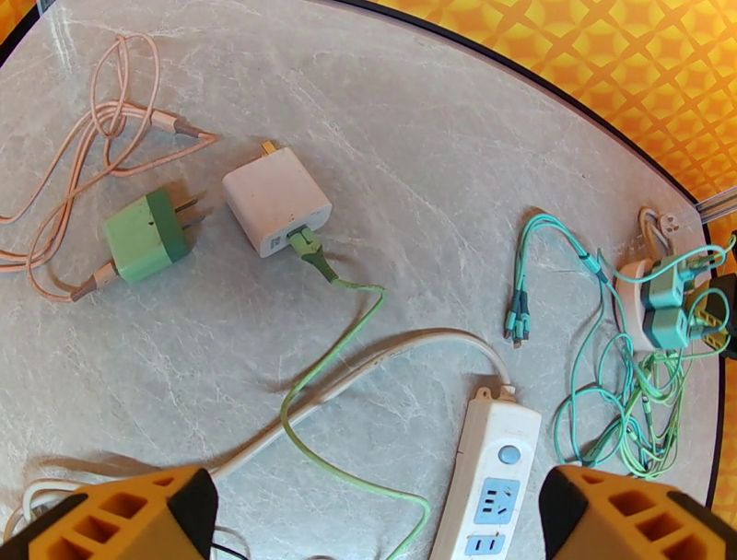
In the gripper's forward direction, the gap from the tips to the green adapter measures 4.9 in.
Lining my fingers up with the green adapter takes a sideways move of 5.0 in to the left.
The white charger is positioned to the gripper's left.
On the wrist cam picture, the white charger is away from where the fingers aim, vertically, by 1.3 in up.
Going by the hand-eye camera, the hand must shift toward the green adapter up.
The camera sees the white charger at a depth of 8.5 in.
